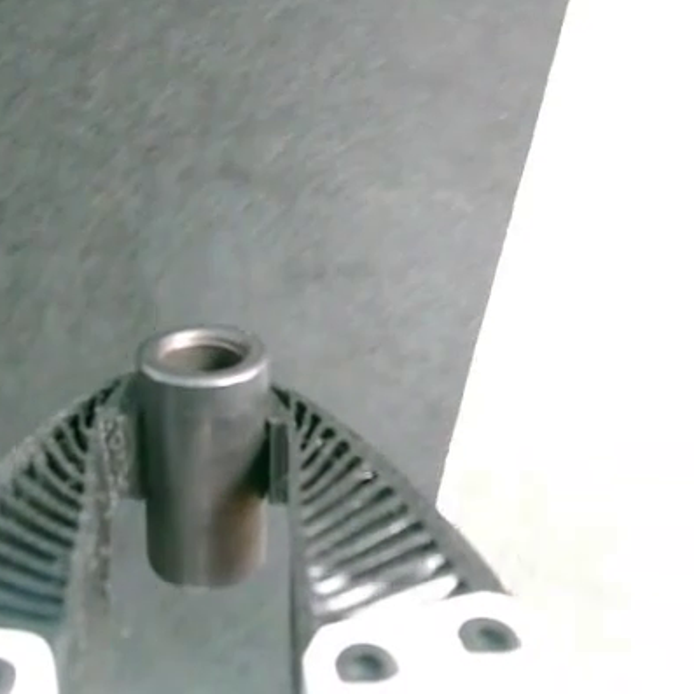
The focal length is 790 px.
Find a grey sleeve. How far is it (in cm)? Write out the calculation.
Location: (203, 500)
Edge pixels: (200, 327), (212, 587)
Size in pixels = sqrt((212 - 200)^2 + (587 - 327)^2) = 260 px
Actual size ≈ 4.2 cm
Distance from the camera = focal length * actual size / size in pixels = 790 * 4.2 / 260 = 12.8 cm
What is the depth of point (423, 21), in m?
0.259
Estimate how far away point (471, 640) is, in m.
0.078
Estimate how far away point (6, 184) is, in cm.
21.7
